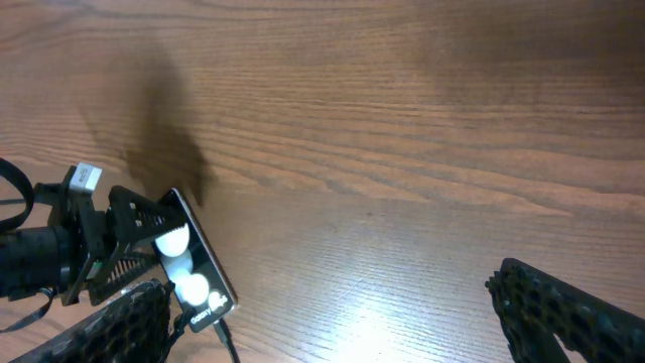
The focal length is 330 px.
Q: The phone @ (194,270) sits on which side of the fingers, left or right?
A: Left.
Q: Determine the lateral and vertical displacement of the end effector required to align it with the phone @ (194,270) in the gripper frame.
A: Move the gripper 6 inches to the left and 7 inches down.
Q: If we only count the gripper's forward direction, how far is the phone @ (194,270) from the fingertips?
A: 9 inches from the fingertips.
